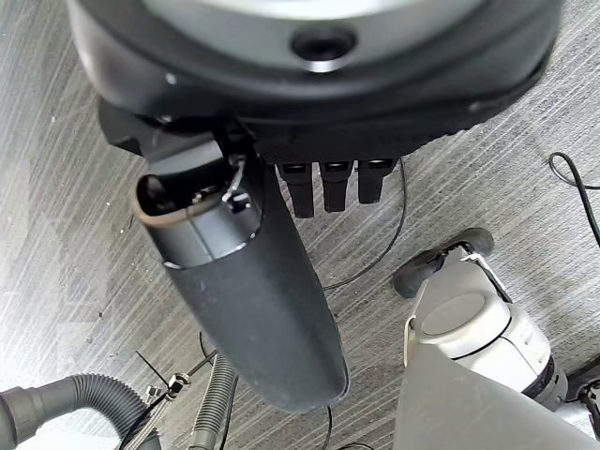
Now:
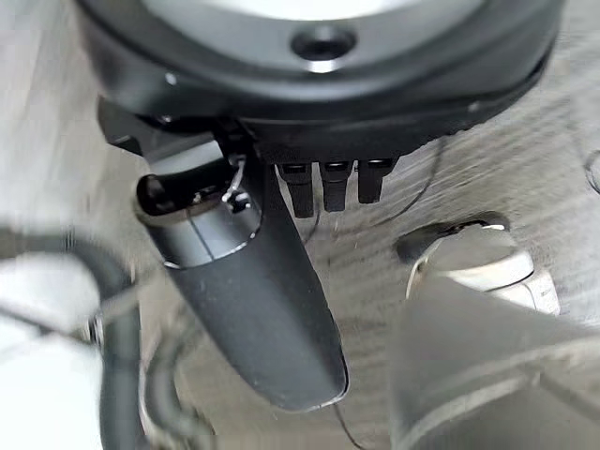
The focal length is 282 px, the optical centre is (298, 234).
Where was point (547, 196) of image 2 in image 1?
[517, 200]
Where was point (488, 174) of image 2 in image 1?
[456, 195]
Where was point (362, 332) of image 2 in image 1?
[388, 379]
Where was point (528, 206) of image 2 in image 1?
[503, 214]
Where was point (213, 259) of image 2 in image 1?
on the gripper
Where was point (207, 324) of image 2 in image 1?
on the gripper
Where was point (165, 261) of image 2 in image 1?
on the gripper
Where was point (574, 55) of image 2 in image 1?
hidden
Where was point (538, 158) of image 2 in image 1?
[496, 169]
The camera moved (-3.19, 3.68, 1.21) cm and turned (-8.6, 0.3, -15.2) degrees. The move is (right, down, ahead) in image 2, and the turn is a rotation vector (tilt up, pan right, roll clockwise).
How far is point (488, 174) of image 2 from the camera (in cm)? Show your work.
In image 1: (456, 195)
Lens distortion: small
Corrected for the turn = (456, 195) rotated by (8.6, -0.3, 15.2) degrees = (468, 195)
Disparity in y = 195 - 174 = 21 px
Pixels from centre = 195 - 234 = -39 px
Depth = (focal length × move down - pixels from centre × move ahead) / disparity = (282 × 3.68 - (-39) × 1.21) / 21 = (1037.76 - (-47.19)) / 21 = 1084.95 / 21 = 51.7 cm
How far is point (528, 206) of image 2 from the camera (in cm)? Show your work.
In image 1: (503, 214)
Lens distortion: small
Corrected for the turn = (503, 214) rotated by (8.6, -0.3, 15.2) degrees = (506, 226)
Disparity in x = 506 - 528 = -22 px
Pixels from centre = 506 - 298 = 208 px
Depth = (focal length × move right - pixels from centre × move ahead) / disparity = (282 × (-3.19) - 208 × 1.21) / (-22) = (-899.58 - 251.68) / (-22) = -1151.26 / (-22) = 52.3 cm
